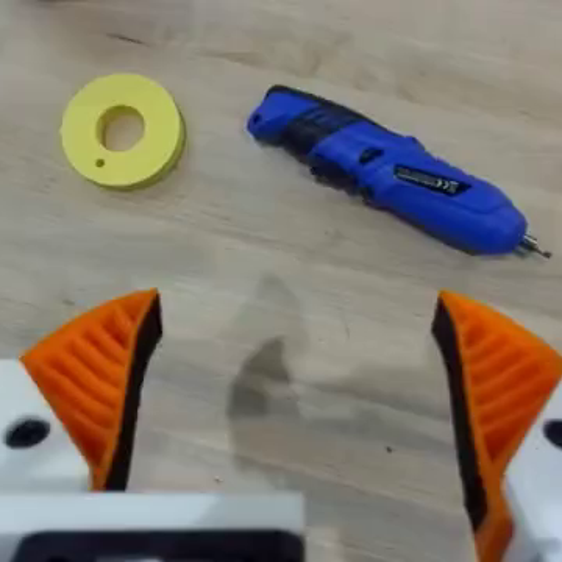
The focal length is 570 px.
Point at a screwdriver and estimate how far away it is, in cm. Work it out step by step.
Location: (391, 169)
Edges: (258, 105), (534, 244)
Span in the image = √((534 - 258)² + (244 - 105)²) = 309 px
True span ≈ 22.3 cm
Depth = focal length × true span / span in the image = 570 × 22.3 / 309 = 41.1 cm
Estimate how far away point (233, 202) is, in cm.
42.9
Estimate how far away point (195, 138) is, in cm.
43.9
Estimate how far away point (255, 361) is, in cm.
40.9
